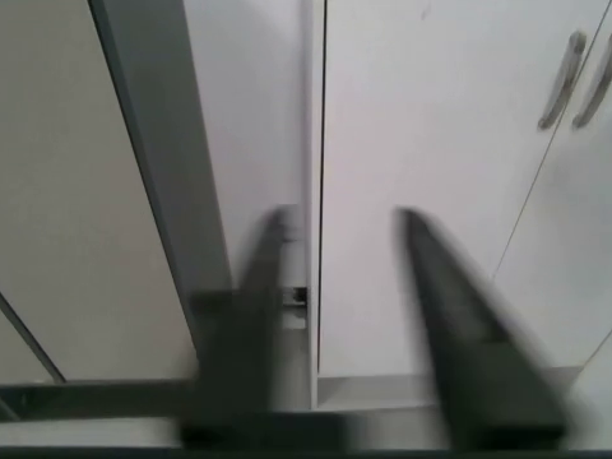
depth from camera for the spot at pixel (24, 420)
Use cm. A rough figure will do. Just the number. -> 78
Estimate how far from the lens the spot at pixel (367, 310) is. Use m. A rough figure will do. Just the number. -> 0.60
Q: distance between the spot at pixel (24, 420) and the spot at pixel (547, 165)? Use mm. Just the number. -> 964
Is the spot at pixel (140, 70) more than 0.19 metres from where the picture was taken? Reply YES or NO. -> YES.
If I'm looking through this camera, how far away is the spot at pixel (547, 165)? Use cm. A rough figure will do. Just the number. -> 46
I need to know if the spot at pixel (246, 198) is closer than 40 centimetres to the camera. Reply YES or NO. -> NO.
